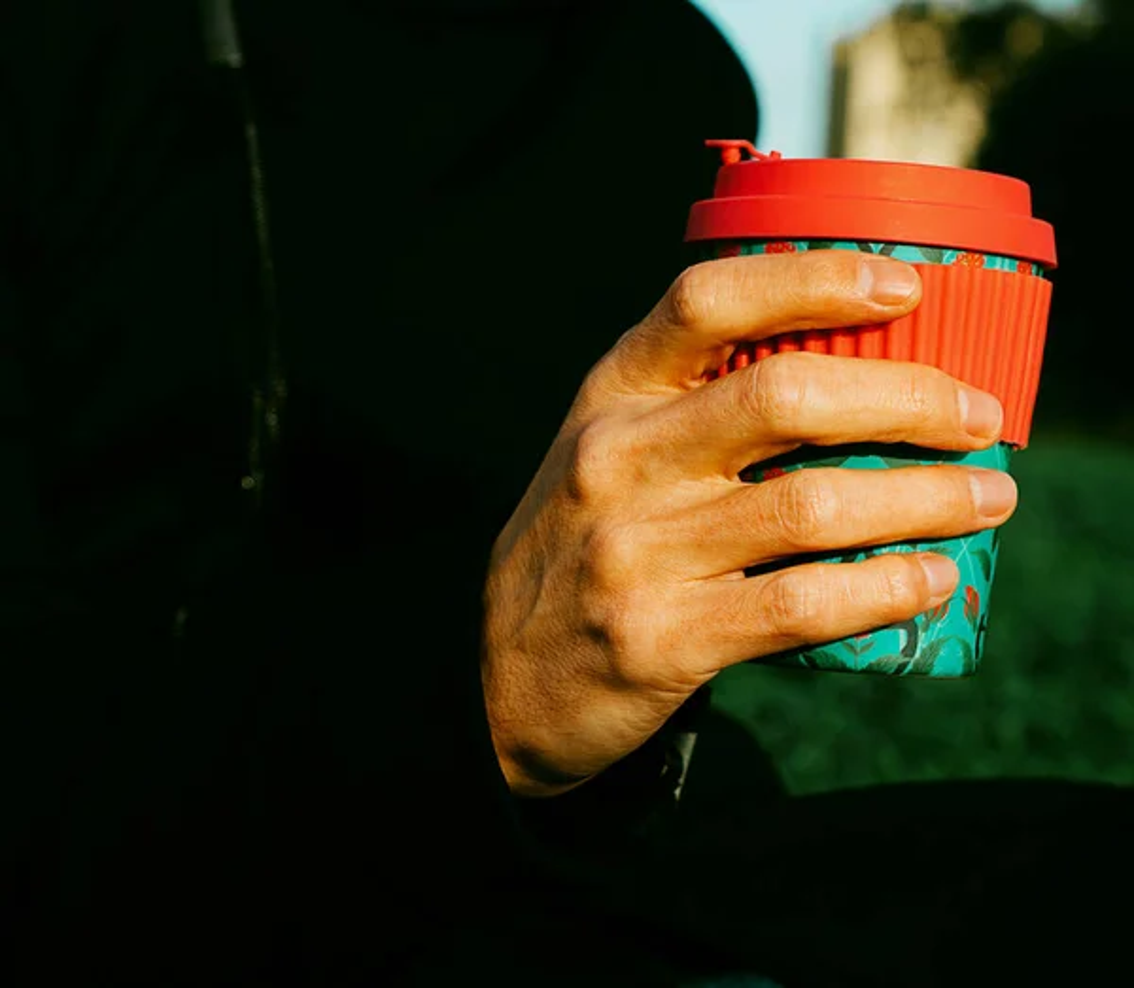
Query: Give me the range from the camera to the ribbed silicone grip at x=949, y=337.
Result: roughly 537 millimetres
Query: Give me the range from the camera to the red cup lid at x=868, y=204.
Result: roughly 533 millimetres
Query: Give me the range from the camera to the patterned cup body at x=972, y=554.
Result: roughly 562 millimetres
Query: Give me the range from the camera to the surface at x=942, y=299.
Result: roughly 535 millimetres
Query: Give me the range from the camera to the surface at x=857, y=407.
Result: roughly 519 millimetres
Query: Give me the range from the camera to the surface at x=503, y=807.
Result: roughly 575 millimetres
